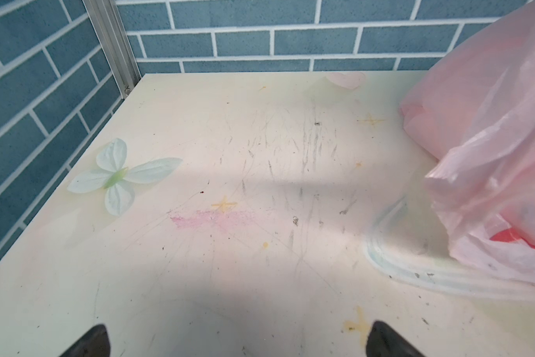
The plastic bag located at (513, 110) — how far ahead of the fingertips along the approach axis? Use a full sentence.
Along the tool axis, the plastic bag located at (513, 110) sits beyond the tool tip by 6.8 cm.
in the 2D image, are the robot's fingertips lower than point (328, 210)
Yes.
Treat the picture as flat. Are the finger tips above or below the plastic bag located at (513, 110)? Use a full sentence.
The finger tips appear below the plastic bag located at (513, 110) in the picture.
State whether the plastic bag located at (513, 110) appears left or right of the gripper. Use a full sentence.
Horizontally, the plastic bag located at (513, 110) is offset from the gripper to the right.
